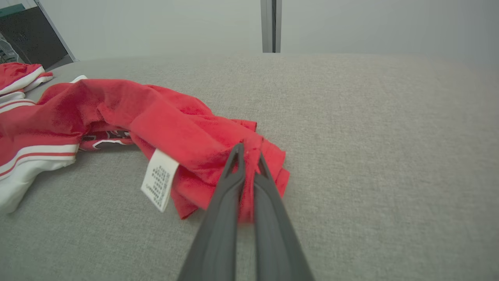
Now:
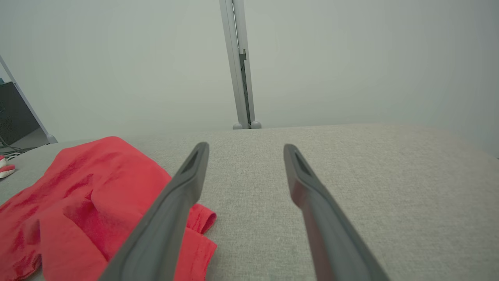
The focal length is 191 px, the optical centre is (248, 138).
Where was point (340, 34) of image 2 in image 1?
out of view
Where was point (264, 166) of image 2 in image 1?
[292, 78]
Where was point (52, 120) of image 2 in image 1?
[77, 44]
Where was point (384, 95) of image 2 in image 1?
[429, 33]
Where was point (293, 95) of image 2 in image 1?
[326, 26]
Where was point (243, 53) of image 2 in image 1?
out of view
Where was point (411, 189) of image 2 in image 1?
[441, 105]
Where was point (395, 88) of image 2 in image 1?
[444, 25]
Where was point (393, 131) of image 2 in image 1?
[433, 61]
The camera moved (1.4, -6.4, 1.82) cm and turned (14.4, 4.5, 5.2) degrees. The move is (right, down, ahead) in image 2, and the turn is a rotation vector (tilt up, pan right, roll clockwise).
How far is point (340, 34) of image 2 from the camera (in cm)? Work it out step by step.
Match in image 1: out of view, so can't triangulate
Estimated depth: about 55.1 cm
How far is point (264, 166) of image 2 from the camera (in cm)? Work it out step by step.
Match in image 1: (292, 78)
Lens distortion: small
Without the rotation = (292, 78) rotated by (-14.4, -4.5, -5.2) degrees = (272, 125)
Disparity in y = 125 - 166 = -41 px
Pixels from centre = 125 - 138 = -13 px
Depth = (focal length * move down - pixels from centre * move ahead) / disparity = (191 * (-6.4) - (-13) * 1.82) / (-41) = (-1222.4 - (-23.66)) / (-41) = -1198.74 / (-41) = 29.2 cm
